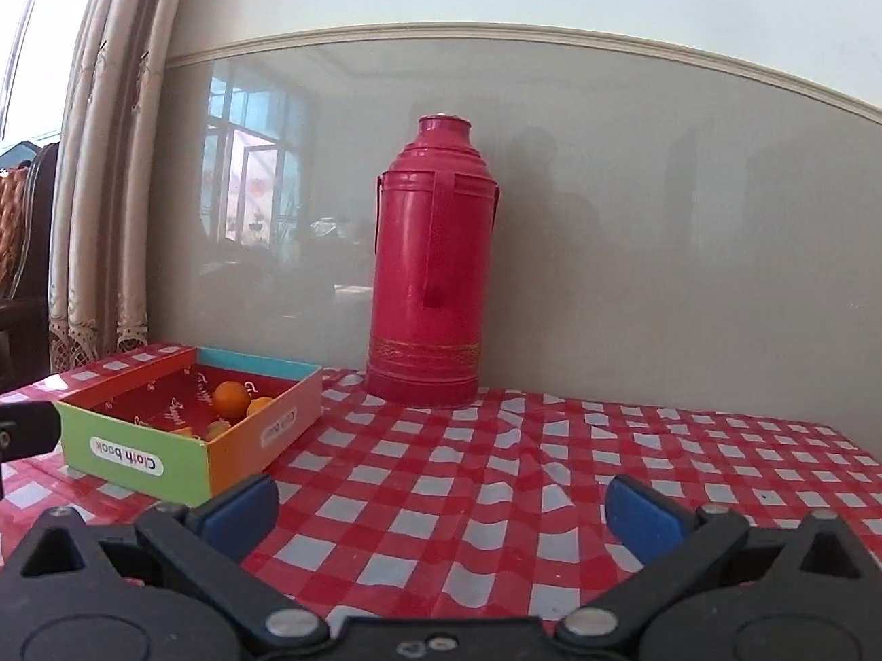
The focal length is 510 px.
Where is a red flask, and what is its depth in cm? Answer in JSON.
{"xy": [439, 193], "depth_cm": 55.1}
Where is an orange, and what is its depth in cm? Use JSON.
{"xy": [231, 399], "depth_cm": 49.7}
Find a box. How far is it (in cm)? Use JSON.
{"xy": [117, 423], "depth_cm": 31.9}
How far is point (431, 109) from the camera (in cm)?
70.9
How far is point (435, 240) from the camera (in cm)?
57.0
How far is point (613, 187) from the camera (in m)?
0.684
